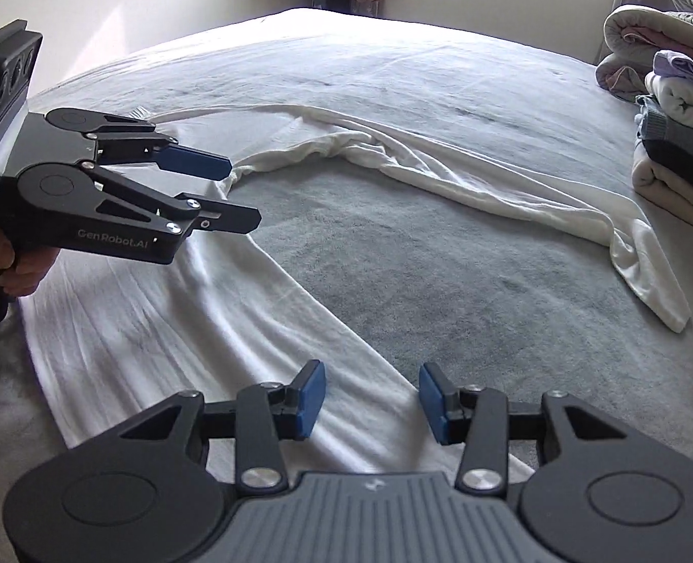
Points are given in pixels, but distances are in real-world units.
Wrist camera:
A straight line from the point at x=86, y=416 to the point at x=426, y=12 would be 2821 mm long.
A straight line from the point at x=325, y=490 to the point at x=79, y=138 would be 229 mm long.
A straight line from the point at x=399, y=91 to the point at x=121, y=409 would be 517 mm long.
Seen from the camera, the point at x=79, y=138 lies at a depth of 172 mm.
